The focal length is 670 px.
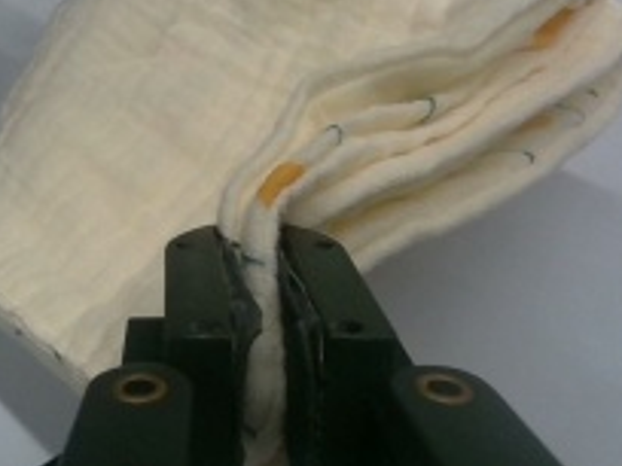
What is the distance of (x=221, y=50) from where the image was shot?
0.16 meters

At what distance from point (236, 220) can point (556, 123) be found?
0.06 metres

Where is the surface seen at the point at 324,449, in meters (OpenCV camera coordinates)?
(0.001, 0.025, 0.076)

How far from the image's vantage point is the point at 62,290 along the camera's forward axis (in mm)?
122

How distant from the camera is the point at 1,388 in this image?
0.552 feet

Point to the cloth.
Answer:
(278, 77)

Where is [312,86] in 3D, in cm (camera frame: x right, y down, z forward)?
(0.0, -2.7, 12.3)

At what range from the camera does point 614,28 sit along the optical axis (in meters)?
0.14

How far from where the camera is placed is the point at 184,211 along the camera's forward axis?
0.425 ft

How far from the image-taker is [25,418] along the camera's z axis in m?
0.16

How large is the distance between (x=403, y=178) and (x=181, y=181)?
0.05m

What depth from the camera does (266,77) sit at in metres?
0.15

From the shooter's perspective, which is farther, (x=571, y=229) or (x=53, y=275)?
(x=571, y=229)

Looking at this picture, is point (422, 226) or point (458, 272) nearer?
point (422, 226)

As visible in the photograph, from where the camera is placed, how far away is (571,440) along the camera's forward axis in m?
0.16

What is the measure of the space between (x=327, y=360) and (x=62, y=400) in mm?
117

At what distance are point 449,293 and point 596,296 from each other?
3.5cm
